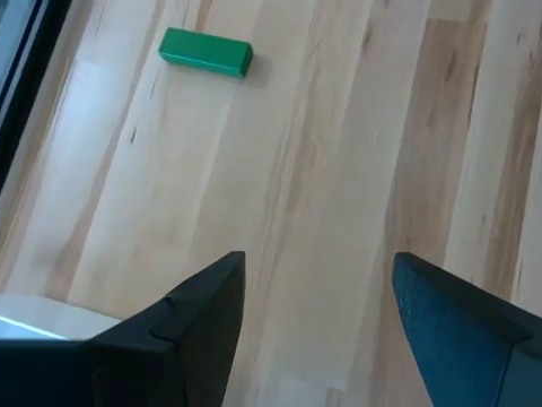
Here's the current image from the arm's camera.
Operator: In the camera frame, which vertical direction should the end effector take to move away from the small green rectangular wooden block at <206, 51>: up or down?
(1) up
(2) down
Robot: 2
Operator: Should the gripper move to the right or to the left in order to line up with the small green rectangular wooden block at <206, 51>?
(1) left
(2) right
Robot: 1
